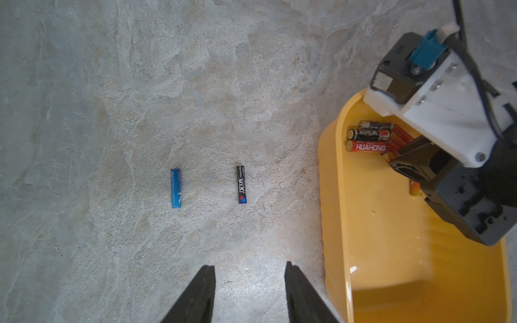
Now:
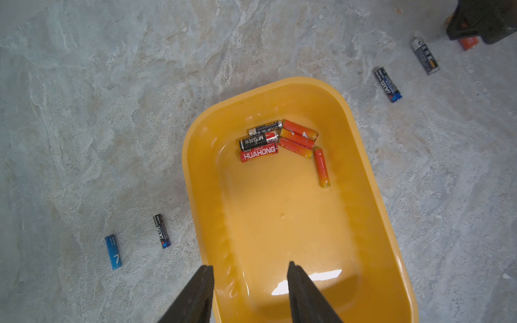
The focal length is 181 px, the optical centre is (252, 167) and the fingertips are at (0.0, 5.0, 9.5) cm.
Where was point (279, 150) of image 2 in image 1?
[388, 151]
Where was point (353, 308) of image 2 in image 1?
[418, 306]
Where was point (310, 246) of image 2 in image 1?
[389, 245]
